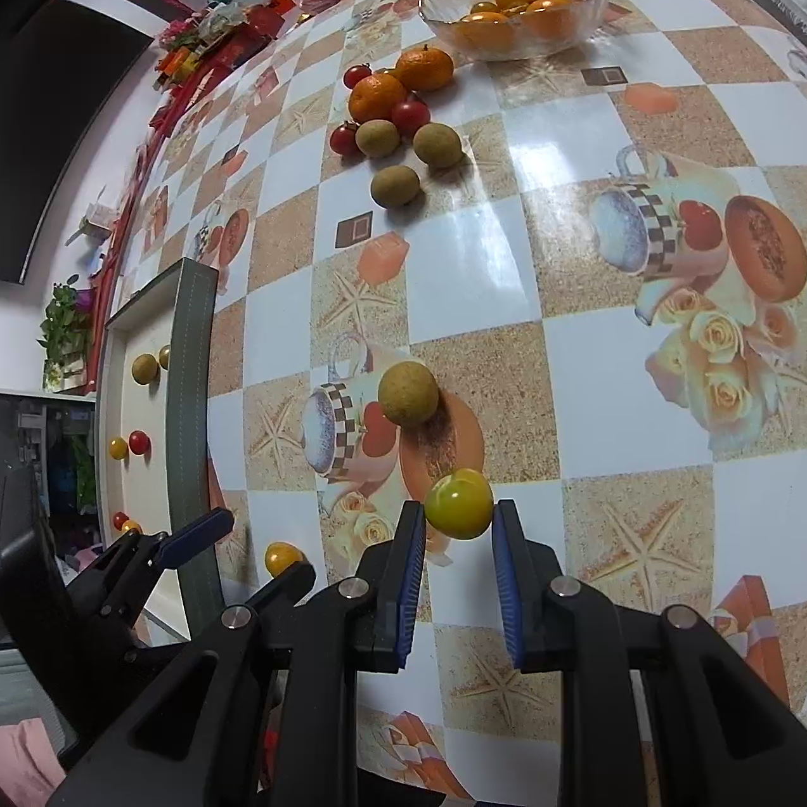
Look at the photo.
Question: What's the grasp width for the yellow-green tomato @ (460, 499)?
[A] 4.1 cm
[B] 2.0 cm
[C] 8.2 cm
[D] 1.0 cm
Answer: B

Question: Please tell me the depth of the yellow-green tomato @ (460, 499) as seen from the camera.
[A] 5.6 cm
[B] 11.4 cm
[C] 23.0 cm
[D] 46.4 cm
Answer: B

